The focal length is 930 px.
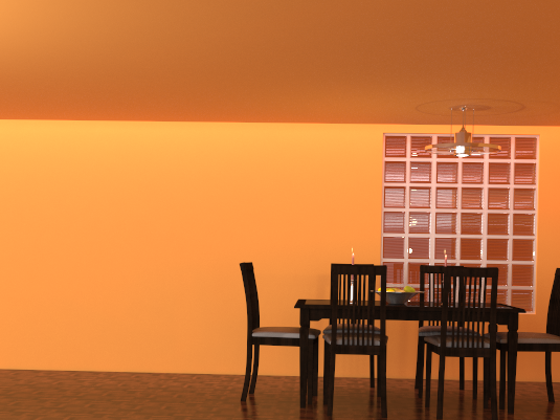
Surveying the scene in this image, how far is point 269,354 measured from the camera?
6486mm

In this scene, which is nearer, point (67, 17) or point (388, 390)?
point (67, 17)

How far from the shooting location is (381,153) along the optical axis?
6528mm

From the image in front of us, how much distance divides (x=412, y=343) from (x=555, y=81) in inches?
97.1

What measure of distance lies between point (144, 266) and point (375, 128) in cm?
189

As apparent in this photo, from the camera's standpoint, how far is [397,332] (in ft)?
21.2

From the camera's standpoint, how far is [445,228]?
21.3 feet

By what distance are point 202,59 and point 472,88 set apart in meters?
1.46

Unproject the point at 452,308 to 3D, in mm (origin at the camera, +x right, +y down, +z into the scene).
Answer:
(908, 517, 4854)

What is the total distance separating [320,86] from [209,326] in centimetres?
233

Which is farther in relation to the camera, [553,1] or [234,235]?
[234,235]

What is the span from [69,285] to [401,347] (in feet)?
7.83

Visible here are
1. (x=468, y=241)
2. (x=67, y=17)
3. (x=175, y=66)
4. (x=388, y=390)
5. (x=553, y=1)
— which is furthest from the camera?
(x=468, y=241)

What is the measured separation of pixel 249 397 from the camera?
17.8ft

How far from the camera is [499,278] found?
646cm

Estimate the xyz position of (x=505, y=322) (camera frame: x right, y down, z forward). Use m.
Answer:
(1.23, 0.61, 5.05)

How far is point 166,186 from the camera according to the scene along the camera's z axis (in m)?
6.58

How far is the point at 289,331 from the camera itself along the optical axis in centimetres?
527

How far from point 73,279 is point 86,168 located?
792mm

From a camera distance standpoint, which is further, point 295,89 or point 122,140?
point 122,140

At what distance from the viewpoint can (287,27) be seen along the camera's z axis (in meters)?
3.63

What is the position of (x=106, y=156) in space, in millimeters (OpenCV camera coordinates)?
(-1229, -374, 6610)

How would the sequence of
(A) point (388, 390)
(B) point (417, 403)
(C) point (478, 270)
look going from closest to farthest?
1. (C) point (478, 270)
2. (B) point (417, 403)
3. (A) point (388, 390)
